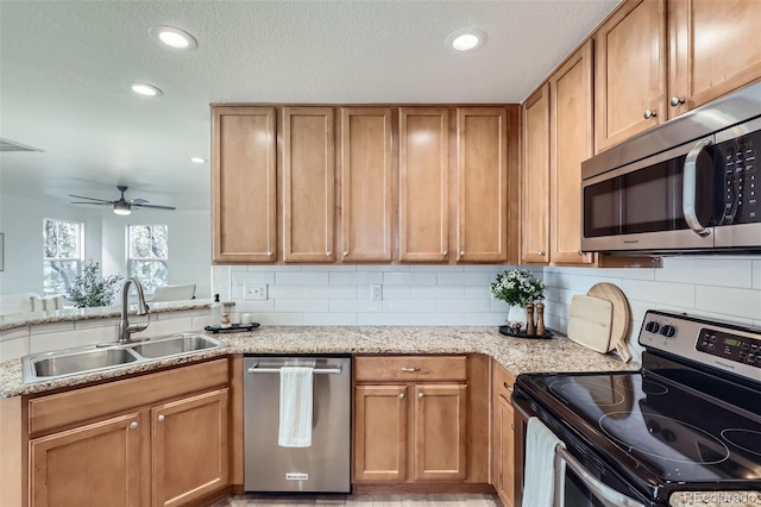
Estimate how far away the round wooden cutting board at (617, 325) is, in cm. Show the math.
Opposite edges: (598, 282), (629, 362)
Physical size ≈ 41.7 cm
Size in the image = sqrt((629 - 598)^2 + (362 - 282)^2) = 86 px
Focal length ≈ 360 px
Distance = focal length * physical size / size in the image = 360 * 41.7 / 86 = 174.6 cm
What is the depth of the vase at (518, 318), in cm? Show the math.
Opposite edges: (517, 305), (517, 327)
Physical size ≈ 14.8 cm
Size in the image = 327 - 305 = 22 px
Distance = focal length * physical size / size in the image = 360 * 14.8 / 22 = 242.2 cm
